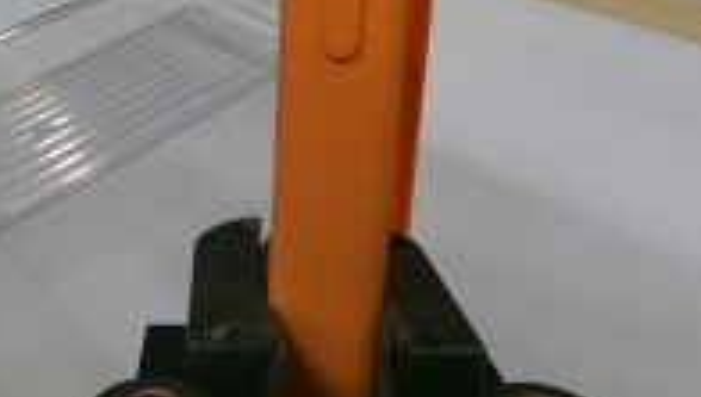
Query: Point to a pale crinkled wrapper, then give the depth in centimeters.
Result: I can't see the pale crinkled wrapper here.
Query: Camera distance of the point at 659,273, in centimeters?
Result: Roughly 26.4 centimeters from the viewpoint.
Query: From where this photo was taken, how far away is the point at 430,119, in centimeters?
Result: Roughly 33.7 centimeters from the viewpoint.
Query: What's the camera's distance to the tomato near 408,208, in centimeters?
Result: I can't see the tomato here.
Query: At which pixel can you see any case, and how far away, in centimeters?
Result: 345,66, 7.5 centimeters
